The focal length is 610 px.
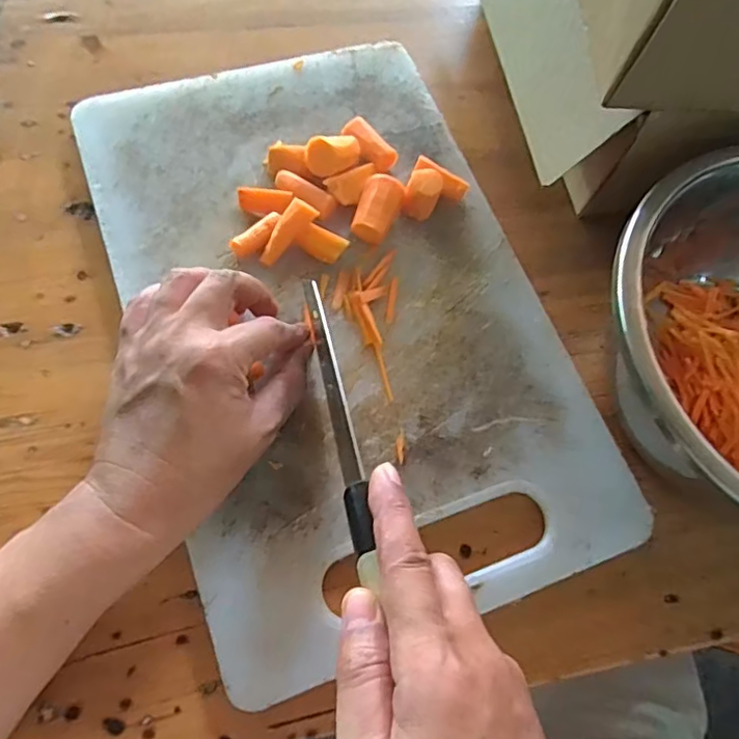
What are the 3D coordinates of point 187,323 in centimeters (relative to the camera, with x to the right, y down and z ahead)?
(-9.0, -2.3, 30.4)

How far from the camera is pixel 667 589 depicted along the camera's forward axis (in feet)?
1.148

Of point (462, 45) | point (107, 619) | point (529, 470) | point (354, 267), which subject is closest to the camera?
point (107, 619)

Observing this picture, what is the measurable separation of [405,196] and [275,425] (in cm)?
17.3

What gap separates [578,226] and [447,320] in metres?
0.135

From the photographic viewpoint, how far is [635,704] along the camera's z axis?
1.616 feet

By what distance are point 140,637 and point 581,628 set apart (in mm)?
235

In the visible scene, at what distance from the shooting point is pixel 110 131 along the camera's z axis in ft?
1.362

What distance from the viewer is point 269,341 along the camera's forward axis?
0.317 metres

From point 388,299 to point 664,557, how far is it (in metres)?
0.224

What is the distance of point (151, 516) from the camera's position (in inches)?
10.94

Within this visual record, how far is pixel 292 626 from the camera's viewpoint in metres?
0.312

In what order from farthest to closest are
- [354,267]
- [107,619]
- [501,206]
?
[501,206] > [354,267] > [107,619]

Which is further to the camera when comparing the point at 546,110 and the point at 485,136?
the point at 485,136

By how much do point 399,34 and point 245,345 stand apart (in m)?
0.339

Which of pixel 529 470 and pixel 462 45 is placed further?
pixel 462 45

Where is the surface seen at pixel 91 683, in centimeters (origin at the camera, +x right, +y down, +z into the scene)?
(-13.7, 15.5, 30.3)

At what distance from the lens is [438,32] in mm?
506

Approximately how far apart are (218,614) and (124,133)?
0.317 metres

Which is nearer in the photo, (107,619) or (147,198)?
(107,619)

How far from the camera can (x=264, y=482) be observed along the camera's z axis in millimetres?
339

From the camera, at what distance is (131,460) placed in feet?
0.933

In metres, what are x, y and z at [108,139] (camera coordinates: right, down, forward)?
(-0.176, -0.155, 0.413)
